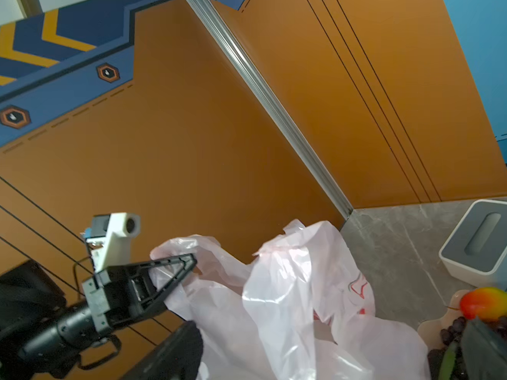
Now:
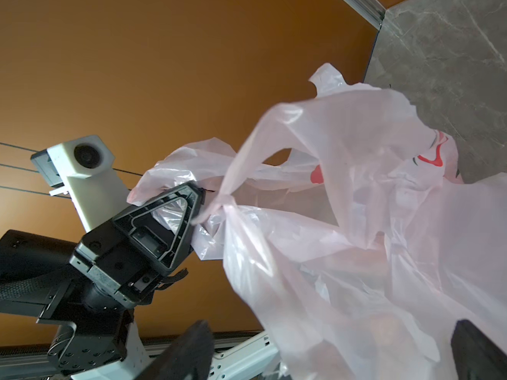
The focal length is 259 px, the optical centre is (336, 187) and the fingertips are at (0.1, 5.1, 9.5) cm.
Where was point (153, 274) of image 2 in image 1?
[125, 316]
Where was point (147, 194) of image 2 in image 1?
[161, 255]
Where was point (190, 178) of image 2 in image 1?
[194, 251]
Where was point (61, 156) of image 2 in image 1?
[119, 219]
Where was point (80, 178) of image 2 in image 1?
[118, 235]
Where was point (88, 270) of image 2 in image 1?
[93, 292]
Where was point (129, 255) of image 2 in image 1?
[120, 294]
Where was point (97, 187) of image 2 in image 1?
[120, 246]
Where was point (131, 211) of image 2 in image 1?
[142, 263]
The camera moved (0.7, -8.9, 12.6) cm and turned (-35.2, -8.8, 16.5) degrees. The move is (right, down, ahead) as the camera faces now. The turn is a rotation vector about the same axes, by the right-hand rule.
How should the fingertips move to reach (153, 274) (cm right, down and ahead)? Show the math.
Same point in image 1: (125, 316)
Lens distortion: small
With the camera's turn undone = (125, 316) rotated by (35.2, 8.8, -16.5) degrees = (221, 183)
Shift in y = 183 - 274 = -91 px
Pixels from centre = 183 - 187 = -4 px
Depth = (focal length * move down - pixels from centre * move ahead) / shift = (259 * (-8.9) - (-4) * 12.6) / (-91) = (-2305.1 - (-50.4)) / (-91) = -2254.7 / (-91) = 24.8 cm
Right of the camera ≈ -17.5 cm
Down from the camera ≈ 7.7 cm
From the fingertips = (right, down, depth) - fingertips = (-17.5, 7.7, 24.8) - (0.1, 5.1, 9.5) = (-17.6, 2.6, 15.3) cm
Between the fingers? no
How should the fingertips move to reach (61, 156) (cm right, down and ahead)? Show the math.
Same point in image 1: (119, 219)
Lens distortion: small
With the camera's turn undone = (119, 219) rotated by (35.2, 8.8, -16.5) degrees = (166, 112)
Shift in x = 166 - 61 = 105 px
Pixels from centre = 166 - 336 = -170 px
Depth = (focal length * move right - pixels from centre * move ahead) / shift = (259 * 0.7 - (-170) * 12.6) / 105 = (181.3 - (-2142)) / 105 = 2323.3 / 105 = 22.1 cm
Right of the camera = (x - centre x) * depth / focal length = (61 - 336) * 22.1 / 259 = -23.5 cm
Down from the camera = (y - centre y) * depth / focal length = (156 - 187) * 22.1 / 259 = -2.6 cm
From the fingertips = (right, down, depth) - fingertips = (-23.5, -2.6, 22.1) - (0.1, 5.1, 9.5) = (-23.6, -7.7, 12.6) cm
Between the fingers? no
